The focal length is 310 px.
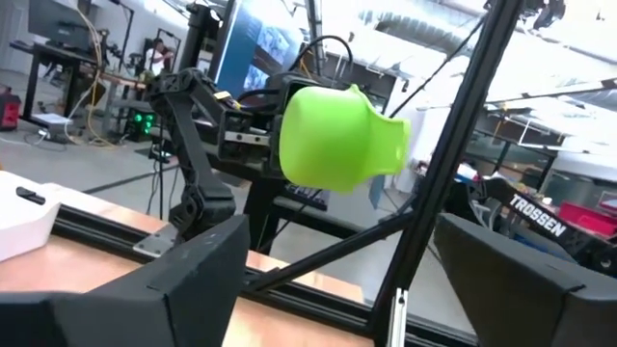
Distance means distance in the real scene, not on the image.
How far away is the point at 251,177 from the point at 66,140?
12.527 ft

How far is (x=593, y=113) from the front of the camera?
421.7 cm

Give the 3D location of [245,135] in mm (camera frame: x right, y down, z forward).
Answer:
(-73, -46, 348)

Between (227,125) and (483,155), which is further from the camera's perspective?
(483,155)

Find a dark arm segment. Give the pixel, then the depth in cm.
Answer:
(534,214), 53.3 cm

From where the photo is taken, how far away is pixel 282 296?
55.5cm

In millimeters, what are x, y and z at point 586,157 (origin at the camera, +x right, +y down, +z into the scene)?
(3844, -263, 4311)

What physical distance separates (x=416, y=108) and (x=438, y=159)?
4450 mm

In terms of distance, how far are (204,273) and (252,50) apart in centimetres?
103.2

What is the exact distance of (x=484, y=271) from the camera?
8.1 centimetres

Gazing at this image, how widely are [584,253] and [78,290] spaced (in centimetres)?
72.4

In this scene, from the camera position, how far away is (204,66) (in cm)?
95.8

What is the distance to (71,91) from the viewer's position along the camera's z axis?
3.740 metres

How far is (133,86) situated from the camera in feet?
13.970

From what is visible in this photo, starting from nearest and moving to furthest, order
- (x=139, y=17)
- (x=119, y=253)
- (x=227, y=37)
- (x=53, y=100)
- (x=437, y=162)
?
1. (x=437, y=162)
2. (x=119, y=253)
3. (x=227, y=37)
4. (x=53, y=100)
5. (x=139, y=17)

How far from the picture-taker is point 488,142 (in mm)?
4708

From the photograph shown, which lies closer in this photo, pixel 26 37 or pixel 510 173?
pixel 26 37

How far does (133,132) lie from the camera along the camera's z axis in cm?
444.9
